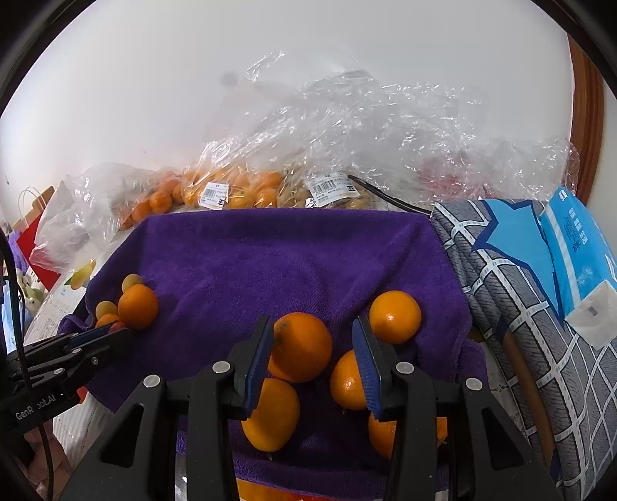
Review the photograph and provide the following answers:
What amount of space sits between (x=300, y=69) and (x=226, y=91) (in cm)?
12.2

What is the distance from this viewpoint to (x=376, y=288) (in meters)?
0.169

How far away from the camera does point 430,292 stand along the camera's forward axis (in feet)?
0.502

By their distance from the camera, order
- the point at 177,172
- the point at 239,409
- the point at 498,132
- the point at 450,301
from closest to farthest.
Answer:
the point at 239,409
the point at 450,301
the point at 498,132
the point at 177,172

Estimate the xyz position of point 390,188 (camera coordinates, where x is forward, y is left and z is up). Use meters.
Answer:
(0.240, -0.084, 0.080)

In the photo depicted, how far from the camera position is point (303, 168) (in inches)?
11.02

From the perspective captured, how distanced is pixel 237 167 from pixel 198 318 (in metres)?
0.223

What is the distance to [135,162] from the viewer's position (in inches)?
14.98

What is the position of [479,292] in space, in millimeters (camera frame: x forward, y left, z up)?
(142, -121, -22)

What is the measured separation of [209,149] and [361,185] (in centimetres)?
25.1

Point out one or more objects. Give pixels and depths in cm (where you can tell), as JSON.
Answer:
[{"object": "grey checked cloth", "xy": [521, 309]}, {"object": "large orange", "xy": [300, 346], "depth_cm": 11.8}]

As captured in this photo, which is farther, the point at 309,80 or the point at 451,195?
the point at 309,80

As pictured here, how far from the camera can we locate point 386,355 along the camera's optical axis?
0.282 ft

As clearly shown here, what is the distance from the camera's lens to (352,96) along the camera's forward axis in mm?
261

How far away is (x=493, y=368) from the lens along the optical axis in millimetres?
121

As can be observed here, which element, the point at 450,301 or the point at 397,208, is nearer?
the point at 450,301

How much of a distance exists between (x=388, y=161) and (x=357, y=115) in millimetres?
77

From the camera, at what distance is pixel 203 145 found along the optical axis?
13.31 inches
